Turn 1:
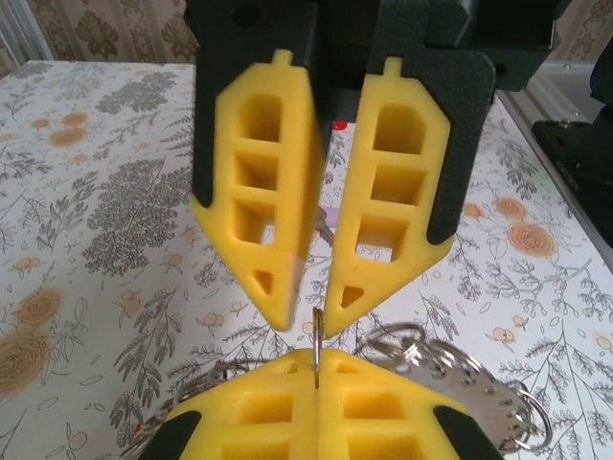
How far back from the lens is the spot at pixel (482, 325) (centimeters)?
26.2cm.

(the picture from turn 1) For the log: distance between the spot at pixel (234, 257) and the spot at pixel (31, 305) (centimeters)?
26.3cm.

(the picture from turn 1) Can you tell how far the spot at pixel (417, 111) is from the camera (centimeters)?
7.9cm.

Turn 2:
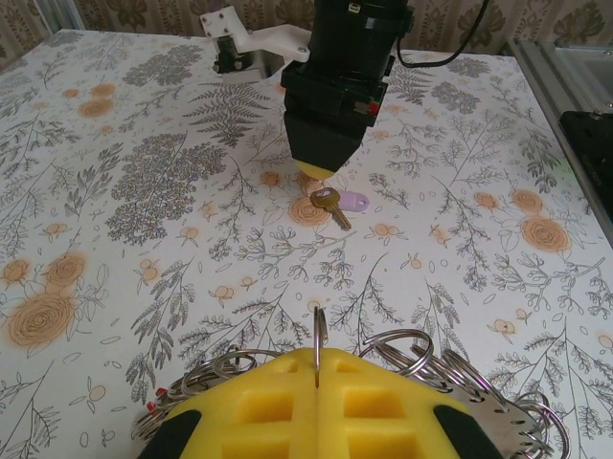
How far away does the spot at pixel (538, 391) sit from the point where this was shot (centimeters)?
23.2cm.

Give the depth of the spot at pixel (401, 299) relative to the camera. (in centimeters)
27.6cm.

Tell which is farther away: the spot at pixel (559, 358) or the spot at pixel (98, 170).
The spot at pixel (98, 170).

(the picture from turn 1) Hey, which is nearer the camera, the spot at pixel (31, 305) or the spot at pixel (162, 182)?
The spot at pixel (31, 305).

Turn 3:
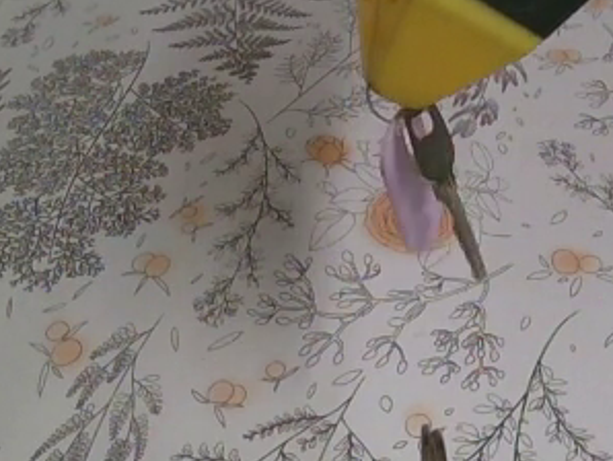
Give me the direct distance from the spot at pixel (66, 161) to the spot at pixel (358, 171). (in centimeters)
13.0cm.

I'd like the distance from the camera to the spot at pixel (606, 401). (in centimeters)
26.5cm.

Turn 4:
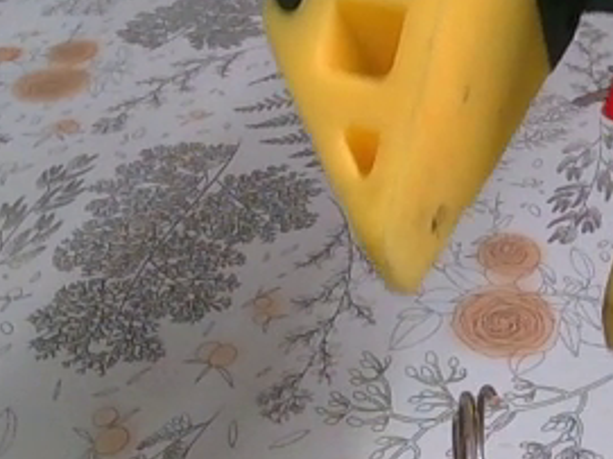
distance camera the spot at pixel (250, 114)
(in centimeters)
47.5cm.

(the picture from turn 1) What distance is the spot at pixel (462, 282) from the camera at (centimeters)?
28.8cm.

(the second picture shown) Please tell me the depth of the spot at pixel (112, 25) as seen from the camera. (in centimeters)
63.9cm.

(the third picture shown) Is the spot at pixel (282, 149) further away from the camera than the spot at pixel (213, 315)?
Yes.

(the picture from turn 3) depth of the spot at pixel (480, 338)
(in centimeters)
28.8cm.

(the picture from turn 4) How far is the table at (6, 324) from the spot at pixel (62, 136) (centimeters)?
13.9cm.

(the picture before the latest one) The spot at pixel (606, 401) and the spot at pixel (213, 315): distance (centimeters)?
14.6cm.

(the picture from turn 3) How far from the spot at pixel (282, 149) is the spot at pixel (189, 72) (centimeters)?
7.7cm.

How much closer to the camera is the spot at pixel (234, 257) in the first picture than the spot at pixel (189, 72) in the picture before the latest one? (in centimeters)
32.2cm.

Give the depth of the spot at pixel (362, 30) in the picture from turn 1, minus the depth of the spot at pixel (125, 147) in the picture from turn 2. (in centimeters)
-30.0cm.

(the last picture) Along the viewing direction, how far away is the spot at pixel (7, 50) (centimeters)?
55.7cm.

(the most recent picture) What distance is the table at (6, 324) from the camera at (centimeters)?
35.5cm.

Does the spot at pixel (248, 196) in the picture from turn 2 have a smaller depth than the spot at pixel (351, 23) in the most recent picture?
No.

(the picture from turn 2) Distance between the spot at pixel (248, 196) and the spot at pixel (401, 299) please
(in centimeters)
16.4cm.

